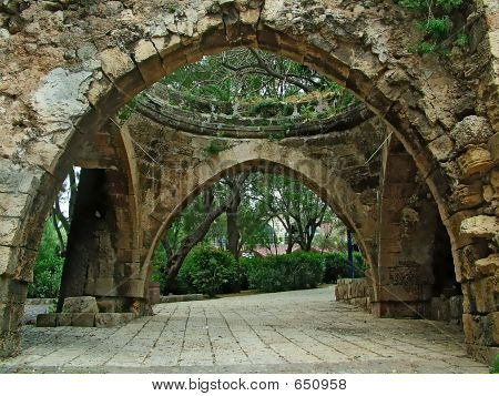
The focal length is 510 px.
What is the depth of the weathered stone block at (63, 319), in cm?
629.3
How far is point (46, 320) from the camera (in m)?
6.32
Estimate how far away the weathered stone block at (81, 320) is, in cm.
635.5
